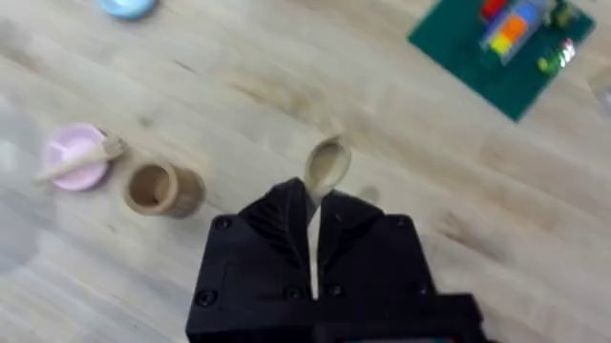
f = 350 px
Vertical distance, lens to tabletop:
15.9 in
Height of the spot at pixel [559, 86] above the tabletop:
0.0 in
